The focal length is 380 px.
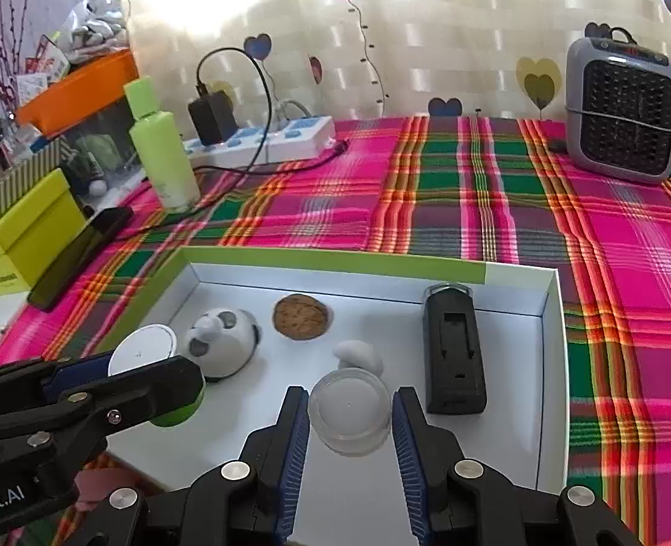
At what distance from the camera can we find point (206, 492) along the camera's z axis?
6.6cm

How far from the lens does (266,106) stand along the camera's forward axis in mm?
554

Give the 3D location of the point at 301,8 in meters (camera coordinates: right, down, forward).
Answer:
(-0.049, -0.364, 0.421)

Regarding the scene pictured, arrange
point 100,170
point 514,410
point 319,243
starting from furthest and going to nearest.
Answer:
1. point 100,170
2. point 319,243
3. point 514,410

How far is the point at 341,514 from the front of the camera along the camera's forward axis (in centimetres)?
13.2

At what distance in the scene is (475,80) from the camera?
427 millimetres

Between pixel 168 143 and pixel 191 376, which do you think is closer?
pixel 191 376

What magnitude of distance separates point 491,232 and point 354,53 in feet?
1.126

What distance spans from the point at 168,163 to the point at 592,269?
38.1 cm

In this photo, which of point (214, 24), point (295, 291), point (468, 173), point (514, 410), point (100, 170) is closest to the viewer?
point (514, 410)

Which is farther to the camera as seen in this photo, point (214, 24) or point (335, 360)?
point (214, 24)

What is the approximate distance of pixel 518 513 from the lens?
5.6 cm

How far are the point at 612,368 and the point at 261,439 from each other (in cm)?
17.2

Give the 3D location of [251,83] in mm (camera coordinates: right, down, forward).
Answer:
(-133, -302, 532)

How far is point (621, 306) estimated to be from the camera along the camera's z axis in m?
0.174

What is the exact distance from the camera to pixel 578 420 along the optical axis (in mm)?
135

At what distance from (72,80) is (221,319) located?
49.3 cm

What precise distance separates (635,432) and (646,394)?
0.080 ft

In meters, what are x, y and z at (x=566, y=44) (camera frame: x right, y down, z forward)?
(0.286, -0.297, 0.343)

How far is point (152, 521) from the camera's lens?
60mm

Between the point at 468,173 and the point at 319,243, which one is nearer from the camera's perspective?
the point at 319,243

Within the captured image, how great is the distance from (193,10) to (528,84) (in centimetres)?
50.6

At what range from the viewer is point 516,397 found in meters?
0.153
